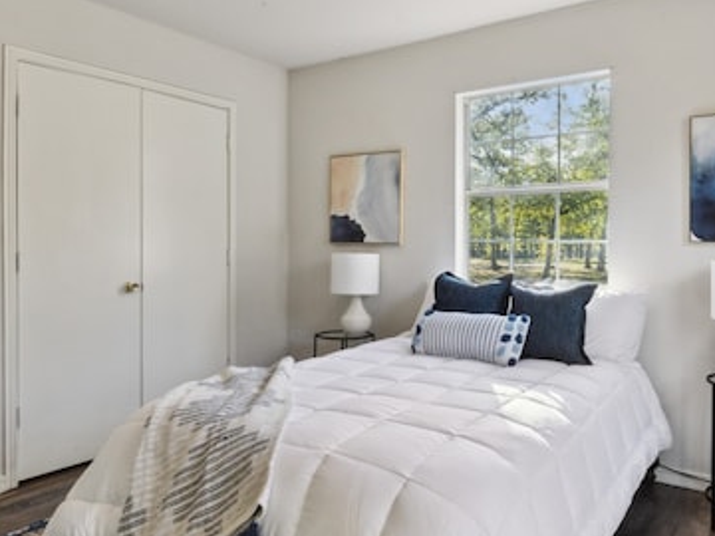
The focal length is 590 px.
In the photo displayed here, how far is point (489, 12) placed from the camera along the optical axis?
3152 mm

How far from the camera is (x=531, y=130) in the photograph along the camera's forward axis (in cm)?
331

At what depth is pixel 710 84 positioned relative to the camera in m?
2.61

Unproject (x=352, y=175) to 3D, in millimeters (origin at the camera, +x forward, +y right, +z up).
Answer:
(4006, -19, 635)

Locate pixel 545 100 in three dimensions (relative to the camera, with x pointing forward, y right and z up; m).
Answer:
(3.24, 1.08, 0.96)

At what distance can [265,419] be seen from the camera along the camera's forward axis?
1.75m

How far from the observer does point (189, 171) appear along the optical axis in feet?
12.4

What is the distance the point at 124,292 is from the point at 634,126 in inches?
115

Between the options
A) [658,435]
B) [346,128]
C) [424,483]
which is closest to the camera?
[424,483]

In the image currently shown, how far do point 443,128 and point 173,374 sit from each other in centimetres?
224

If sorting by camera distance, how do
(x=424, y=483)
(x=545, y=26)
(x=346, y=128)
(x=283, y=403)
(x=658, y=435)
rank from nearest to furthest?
(x=424, y=483) < (x=283, y=403) < (x=658, y=435) < (x=545, y=26) < (x=346, y=128)

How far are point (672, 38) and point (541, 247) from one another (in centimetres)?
125

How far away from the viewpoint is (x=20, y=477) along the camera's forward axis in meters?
3.09

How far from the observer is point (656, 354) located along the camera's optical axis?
2790mm

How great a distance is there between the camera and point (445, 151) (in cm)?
357

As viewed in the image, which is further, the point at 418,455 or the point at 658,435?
the point at 658,435

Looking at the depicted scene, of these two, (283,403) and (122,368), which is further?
(122,368)

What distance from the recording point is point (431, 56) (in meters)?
3.60

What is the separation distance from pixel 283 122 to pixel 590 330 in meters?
2.74

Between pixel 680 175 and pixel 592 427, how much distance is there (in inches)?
57.5

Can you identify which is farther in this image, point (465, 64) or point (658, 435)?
point (465, 64)

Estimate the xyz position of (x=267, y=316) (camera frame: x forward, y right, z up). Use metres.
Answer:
(4.30, -0.63, -0.34)

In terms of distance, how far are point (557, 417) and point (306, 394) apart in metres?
0.85
